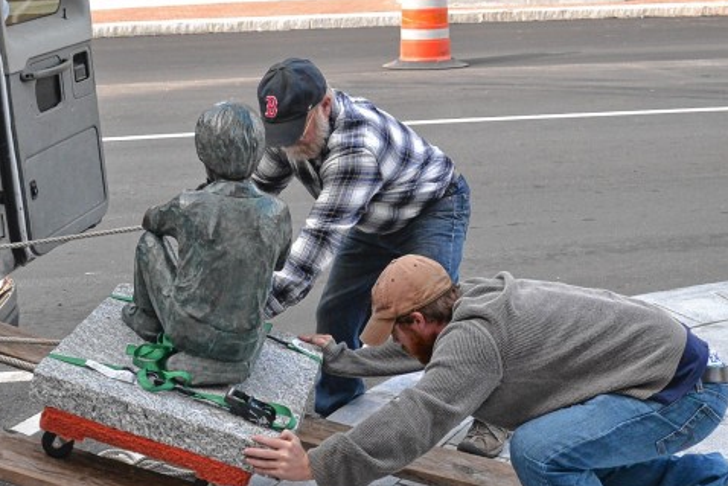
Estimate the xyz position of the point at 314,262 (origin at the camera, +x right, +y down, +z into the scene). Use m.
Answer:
(-0.17, 0.07, 4.60)

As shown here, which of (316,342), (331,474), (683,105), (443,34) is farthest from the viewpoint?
(443,34)

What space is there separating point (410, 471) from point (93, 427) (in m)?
1.26

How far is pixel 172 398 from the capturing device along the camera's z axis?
12.4 feet

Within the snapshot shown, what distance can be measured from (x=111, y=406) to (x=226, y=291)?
463 mm

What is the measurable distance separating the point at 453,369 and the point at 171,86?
1125 cm

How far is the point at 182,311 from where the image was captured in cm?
382

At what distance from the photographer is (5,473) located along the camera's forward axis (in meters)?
3.75

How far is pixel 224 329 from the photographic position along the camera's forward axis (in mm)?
3824

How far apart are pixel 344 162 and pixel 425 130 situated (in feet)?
22.9

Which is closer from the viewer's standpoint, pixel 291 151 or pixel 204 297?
pixel 204 297

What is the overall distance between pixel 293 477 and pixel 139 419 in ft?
1.54

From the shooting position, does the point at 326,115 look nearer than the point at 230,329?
No

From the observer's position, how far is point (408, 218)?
5.01 metres

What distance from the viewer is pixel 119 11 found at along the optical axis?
74.1 ft

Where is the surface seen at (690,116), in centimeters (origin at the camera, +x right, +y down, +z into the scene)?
(294, -113, 1205)

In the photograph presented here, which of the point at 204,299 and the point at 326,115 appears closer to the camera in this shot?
the point at 204,299

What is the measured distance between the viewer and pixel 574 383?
3947mm

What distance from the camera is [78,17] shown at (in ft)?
18.5

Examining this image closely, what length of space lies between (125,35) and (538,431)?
17.0 m

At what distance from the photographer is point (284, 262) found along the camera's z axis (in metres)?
4.33

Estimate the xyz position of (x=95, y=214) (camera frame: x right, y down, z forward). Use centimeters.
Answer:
(-120, -13, 585)

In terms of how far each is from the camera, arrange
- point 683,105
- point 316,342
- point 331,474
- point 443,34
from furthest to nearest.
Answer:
1. point 443,34
2. point 683,105
3. point 316,342
4. point 331,474
